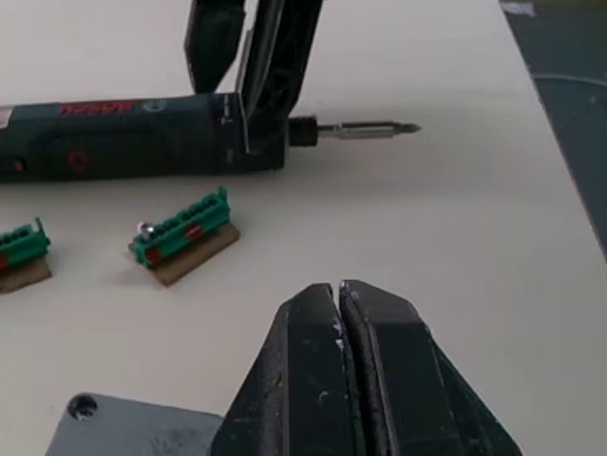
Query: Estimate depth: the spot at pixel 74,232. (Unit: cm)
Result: 27.5
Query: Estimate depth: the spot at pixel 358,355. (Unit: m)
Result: 0.073
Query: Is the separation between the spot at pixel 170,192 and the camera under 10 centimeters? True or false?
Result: false
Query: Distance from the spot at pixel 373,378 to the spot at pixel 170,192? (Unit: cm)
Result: 23.8
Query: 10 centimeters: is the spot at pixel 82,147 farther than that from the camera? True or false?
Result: true
